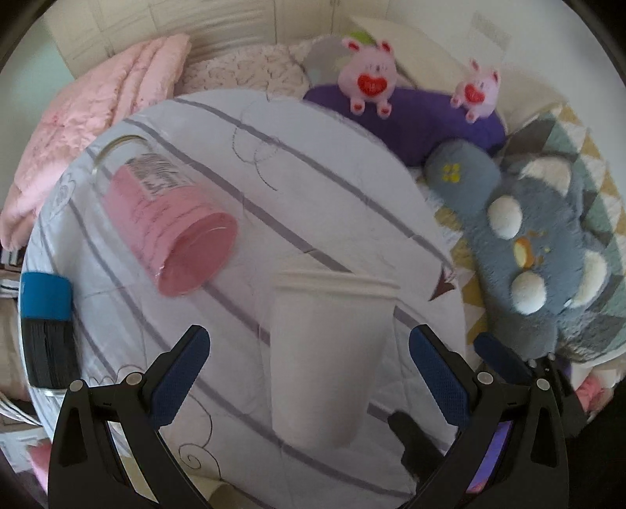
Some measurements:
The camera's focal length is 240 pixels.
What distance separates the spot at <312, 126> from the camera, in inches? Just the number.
8.1
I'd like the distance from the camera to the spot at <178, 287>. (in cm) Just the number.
13.5
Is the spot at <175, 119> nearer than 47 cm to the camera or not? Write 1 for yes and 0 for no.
1
